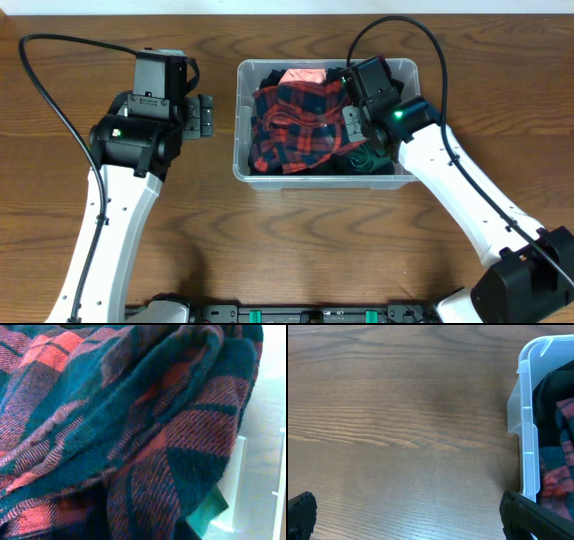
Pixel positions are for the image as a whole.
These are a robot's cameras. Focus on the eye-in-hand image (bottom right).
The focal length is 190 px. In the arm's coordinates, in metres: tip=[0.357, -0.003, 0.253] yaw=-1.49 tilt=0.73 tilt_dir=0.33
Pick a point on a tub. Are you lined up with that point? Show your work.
Tub: pixel (527, 432)
Going straight down, the gripper lands at: (434, 487)
Offset right in the picture ≈ 0.109 m
Offset up in the picture ≈ 0.061 m
Picture right, in the arm's axes = (cos(yaw), sin(yaw)) = (cos(-1.49), sin(-1.49)) = (0.081, -0.997)
Picture up, in the arm's axes = (-sin(yaw), cos(yaw)) = (0.997, 0.081)
Move = offset right × picture right + offset up × picture up = 0.109 × (0.081, -0.997) + 0.061 × (0.997, 0.081) = (0.070, -0.104) m
Goal = tip + move = (0.357, -0.003) + (0.070, -0.104) = (0.427, -0.107) m
Length of the move = √(0.070² + (-0.104)²) = 0.125 m
Lined up (within 0.02 m)? 0.125 ≥ 0.02, so no
